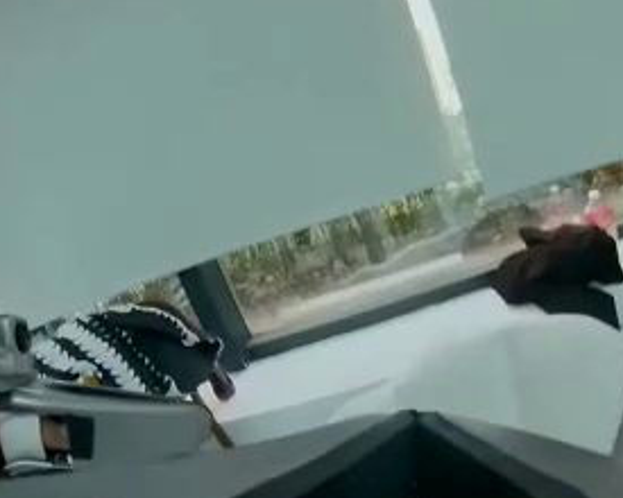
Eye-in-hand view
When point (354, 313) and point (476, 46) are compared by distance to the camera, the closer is point (476, 46).
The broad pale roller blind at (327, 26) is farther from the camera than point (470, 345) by 0.166 metres.
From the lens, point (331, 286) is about 1.113 metres away.
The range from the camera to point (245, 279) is 1.155 metres.
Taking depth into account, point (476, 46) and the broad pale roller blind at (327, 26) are 0.378 metres apart.
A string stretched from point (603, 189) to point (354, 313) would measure 0.927 metres.
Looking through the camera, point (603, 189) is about 0.827 metres away.
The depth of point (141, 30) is 0.853 metres.
